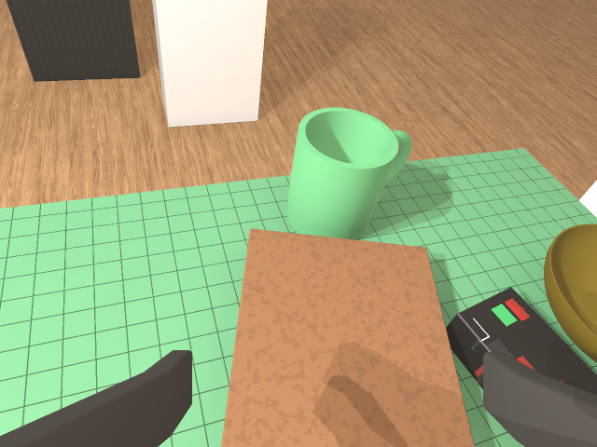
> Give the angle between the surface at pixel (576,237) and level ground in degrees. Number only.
69
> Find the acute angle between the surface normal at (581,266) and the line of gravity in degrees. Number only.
45
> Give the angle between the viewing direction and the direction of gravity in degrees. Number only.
44
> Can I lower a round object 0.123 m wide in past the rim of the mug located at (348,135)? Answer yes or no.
No
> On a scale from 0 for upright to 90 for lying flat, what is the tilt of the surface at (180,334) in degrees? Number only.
90
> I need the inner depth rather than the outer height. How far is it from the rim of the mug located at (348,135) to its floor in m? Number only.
0.074
